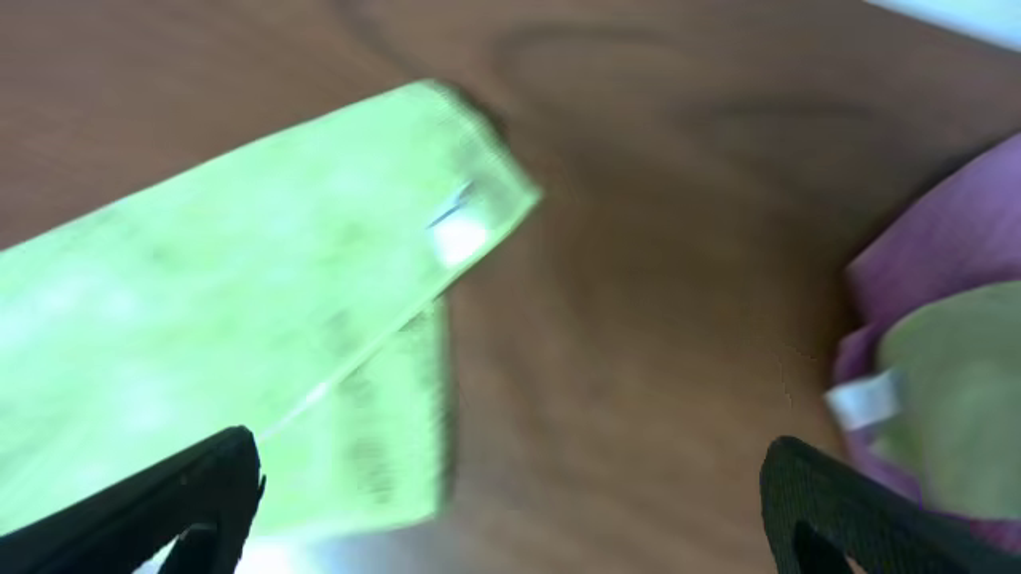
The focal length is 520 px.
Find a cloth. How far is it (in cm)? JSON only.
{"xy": [228, 303], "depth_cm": 25.0}
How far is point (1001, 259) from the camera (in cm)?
23.5
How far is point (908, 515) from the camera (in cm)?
6.4
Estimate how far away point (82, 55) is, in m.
0.267
